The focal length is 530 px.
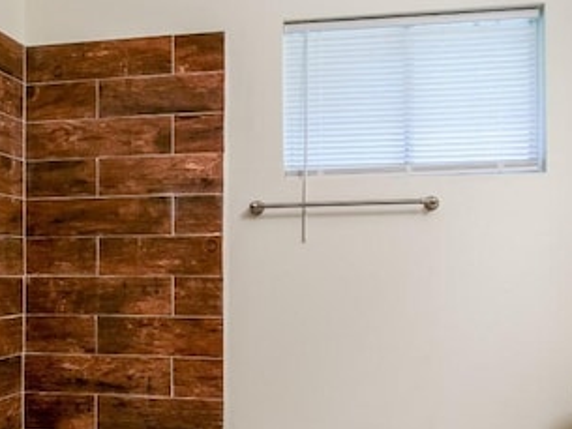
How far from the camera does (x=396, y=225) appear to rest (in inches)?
73.5

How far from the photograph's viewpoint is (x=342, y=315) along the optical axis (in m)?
1.87

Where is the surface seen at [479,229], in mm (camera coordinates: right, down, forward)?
(664, 57, 1821)

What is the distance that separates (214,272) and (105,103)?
0.76 metres

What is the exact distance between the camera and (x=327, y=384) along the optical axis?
185 centimetres

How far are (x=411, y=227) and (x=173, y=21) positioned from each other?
46.3 inches

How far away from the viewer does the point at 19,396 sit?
6.65 feet

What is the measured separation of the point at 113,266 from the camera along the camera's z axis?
6.62 feet

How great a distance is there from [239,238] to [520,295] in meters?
1.00

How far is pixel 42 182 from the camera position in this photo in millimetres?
2095

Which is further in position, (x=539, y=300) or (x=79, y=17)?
(x=79, y=17)

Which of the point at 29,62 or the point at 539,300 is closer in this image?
the point at 539,300

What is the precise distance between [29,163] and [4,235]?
0.99 feet

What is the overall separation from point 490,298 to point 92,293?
1.45 metres

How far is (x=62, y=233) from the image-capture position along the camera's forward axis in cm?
206

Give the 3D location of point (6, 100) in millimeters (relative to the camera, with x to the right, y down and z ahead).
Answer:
(-1037, -416, 2044)

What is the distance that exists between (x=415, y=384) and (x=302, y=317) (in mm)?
458

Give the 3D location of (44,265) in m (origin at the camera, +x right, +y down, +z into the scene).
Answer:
(-0.94, 0.20, 2.07)

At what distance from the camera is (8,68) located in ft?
6.78

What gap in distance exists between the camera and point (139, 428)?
196 cm
